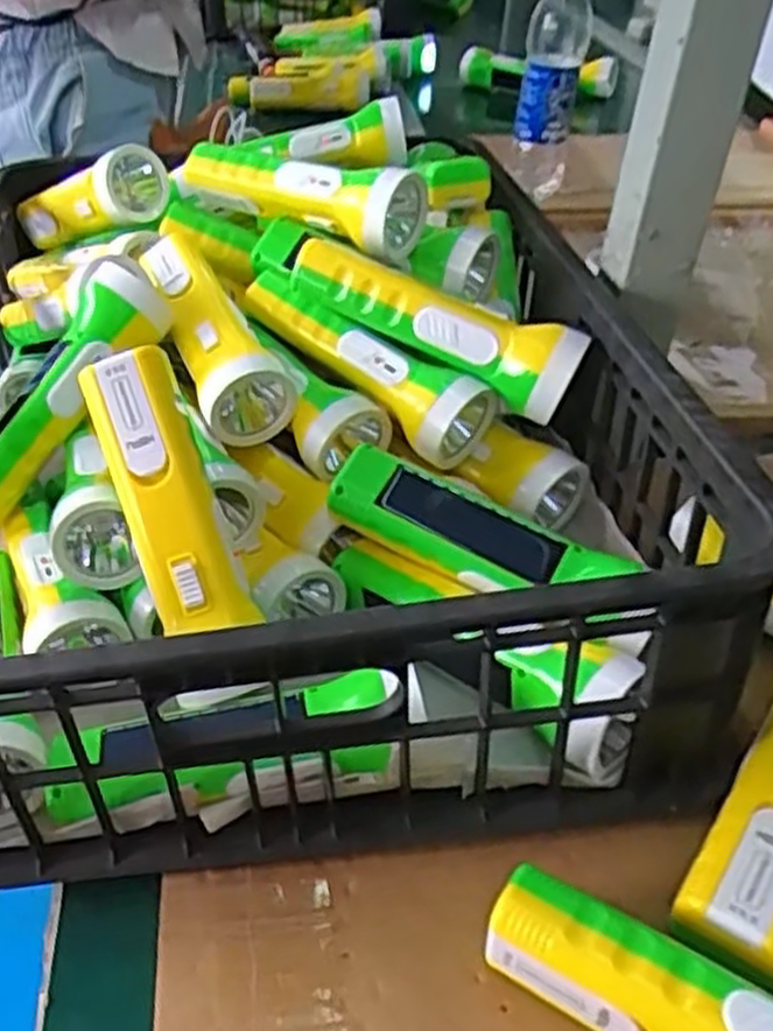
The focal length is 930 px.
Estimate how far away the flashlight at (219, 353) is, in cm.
57.1
